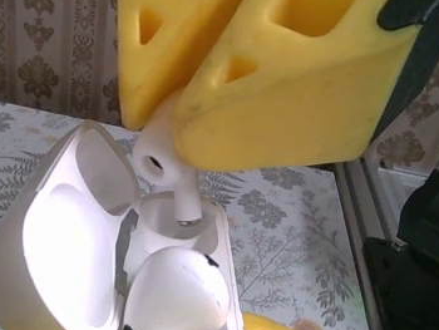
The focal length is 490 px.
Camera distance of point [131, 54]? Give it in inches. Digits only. 3.3
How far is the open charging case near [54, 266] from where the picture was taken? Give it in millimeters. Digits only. 62
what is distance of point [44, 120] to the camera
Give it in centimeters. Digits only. 67.2
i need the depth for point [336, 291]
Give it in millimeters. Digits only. 497
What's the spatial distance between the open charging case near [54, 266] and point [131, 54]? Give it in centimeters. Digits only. 4.0
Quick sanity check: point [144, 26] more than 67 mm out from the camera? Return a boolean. True
